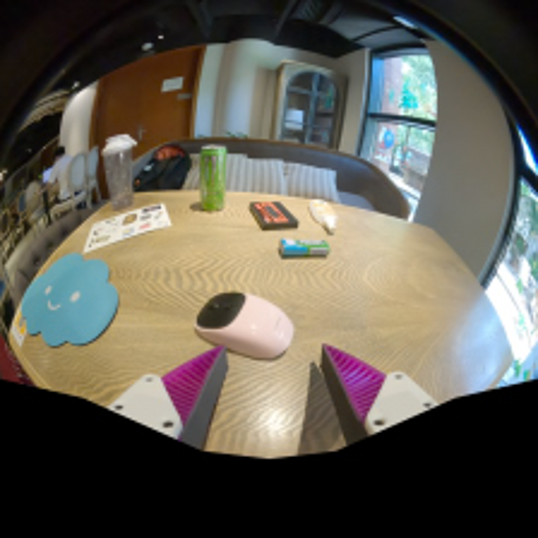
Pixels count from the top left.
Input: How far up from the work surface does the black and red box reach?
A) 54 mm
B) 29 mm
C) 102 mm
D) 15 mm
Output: D)
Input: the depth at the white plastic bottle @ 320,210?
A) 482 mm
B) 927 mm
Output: A)
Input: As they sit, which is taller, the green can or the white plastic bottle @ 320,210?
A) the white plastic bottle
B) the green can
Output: B)
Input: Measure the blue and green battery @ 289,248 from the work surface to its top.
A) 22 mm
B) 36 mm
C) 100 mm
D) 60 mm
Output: A)
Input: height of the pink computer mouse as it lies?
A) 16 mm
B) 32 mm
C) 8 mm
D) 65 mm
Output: B)
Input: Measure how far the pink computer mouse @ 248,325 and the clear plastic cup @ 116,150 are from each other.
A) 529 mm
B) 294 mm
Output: A)
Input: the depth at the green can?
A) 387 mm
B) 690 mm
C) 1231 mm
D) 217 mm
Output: A)
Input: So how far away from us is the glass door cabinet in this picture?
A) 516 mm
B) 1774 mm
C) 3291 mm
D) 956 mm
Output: B)
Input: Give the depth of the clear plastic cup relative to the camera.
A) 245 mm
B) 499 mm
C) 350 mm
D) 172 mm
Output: C)
